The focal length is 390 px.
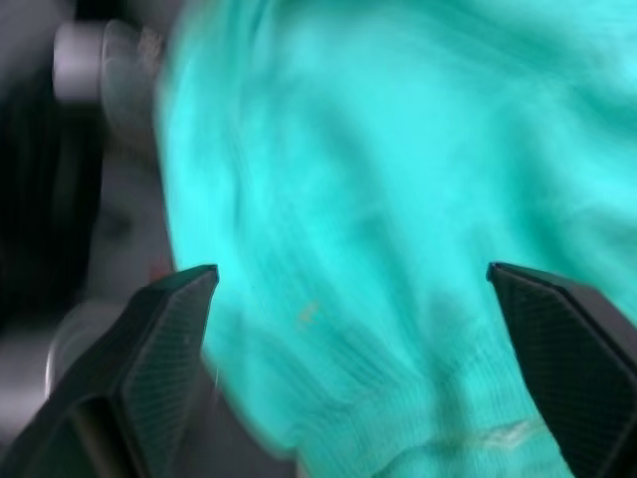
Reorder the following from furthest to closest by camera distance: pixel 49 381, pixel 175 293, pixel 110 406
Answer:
1. pixel 49 381
2. pixel 175 293
3. pixel 110 406

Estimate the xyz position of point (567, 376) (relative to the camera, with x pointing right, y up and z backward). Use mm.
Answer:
(50, -27, -77)

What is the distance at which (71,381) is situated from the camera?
0.061 meters

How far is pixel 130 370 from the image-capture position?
2.36 inches

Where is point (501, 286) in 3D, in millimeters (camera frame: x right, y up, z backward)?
(47, -12, -99)

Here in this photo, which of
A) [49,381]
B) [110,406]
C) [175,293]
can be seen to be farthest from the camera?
[49,381]

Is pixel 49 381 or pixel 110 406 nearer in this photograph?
pixel 110 406

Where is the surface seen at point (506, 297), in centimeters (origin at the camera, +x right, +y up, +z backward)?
(4.7, -1.4, -9.7)

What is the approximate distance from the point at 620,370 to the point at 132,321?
0.272ft

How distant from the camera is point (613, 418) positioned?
0.063 metres

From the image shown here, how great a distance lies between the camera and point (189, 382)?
0.084 m

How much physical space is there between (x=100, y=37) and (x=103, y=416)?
332mm

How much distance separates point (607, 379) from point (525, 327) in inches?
0.82

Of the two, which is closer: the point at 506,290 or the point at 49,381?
the point at 506,290

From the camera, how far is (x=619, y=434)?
0.205 feet

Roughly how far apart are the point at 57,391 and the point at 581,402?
0.297 feet

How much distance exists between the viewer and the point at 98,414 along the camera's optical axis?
0.057m

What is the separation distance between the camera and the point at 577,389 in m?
0.075

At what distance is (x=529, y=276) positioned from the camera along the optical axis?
0.086 m

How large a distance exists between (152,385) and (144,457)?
0.49 inches

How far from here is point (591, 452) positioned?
6.6 centimetres

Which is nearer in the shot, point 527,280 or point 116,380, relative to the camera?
point 116,380
